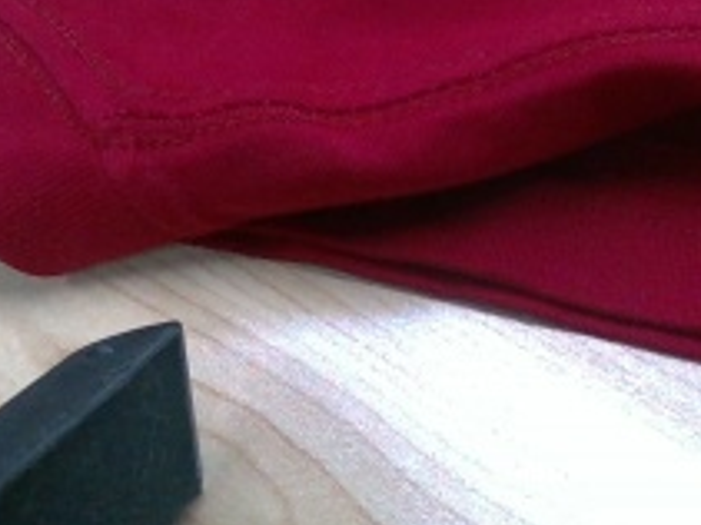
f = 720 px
pixel (54, 227) z distance from camera: 9.9 cm.
pixel (353, 327) to pixel (672, 377) depth separation: 2.4 cm.
measured depth of pixel (38, 224): 9.9 cm.
range to pixel (270, 171): 9.1 cm.
depth of pixel (323, 483): 10.3 cm.
estimated 3D distance, pixel (323, 483) to pixel (54, 227): 4.9 cm.
depth reading for pixel (426, 426): 10.4 cm.
distance pixel (426, 426) to pixel (38, 224): 5.8 cm.
